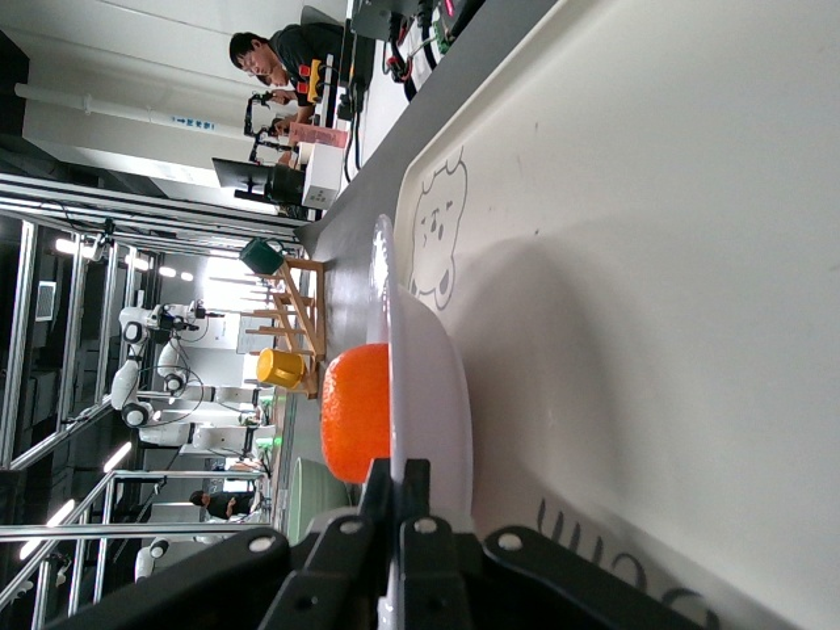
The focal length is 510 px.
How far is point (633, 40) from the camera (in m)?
0.160
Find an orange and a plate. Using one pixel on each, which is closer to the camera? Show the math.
Orange: at (357, 383), depth ≈ 21.9 cm
Plate: at (429, 397), depth ≈ 17.4 cm
Compare the depths: 17.4 < 21.9
Closer: plate
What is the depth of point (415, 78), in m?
0.477
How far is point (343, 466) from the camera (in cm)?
21.9
